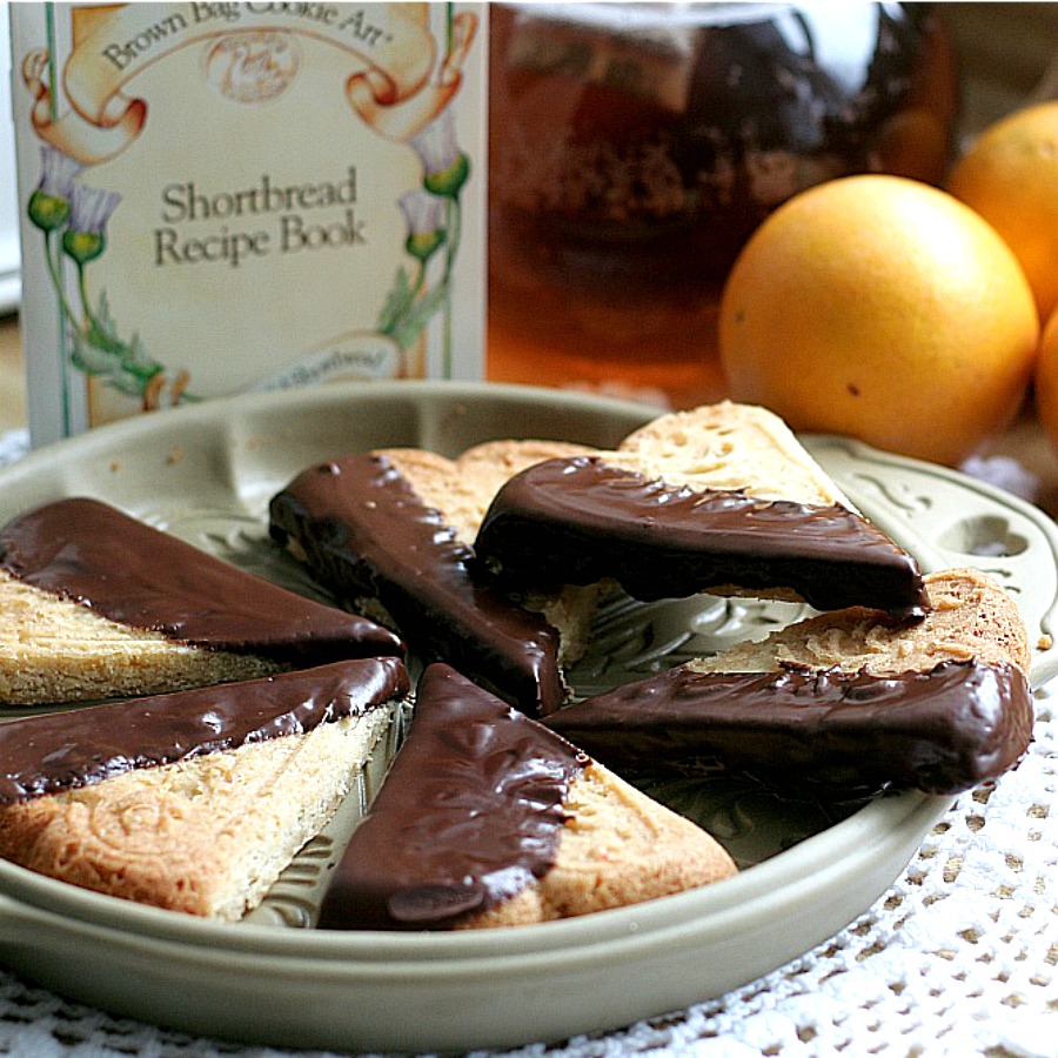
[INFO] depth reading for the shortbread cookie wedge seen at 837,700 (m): 0.48
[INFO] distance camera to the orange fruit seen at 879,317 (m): 0.61
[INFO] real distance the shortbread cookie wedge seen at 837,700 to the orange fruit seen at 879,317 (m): 0.15
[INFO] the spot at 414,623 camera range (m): 0.54
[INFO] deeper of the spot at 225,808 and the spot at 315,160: spot at 315,160
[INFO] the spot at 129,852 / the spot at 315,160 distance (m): 0.23
